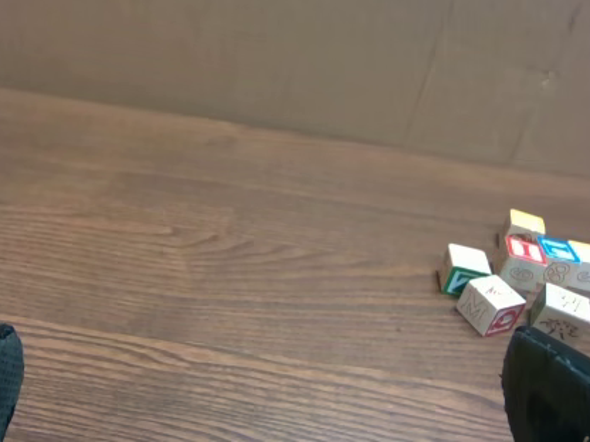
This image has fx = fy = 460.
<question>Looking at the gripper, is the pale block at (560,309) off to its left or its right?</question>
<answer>right</answer>
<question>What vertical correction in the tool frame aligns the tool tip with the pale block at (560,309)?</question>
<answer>down by 15.2 cm</answer>
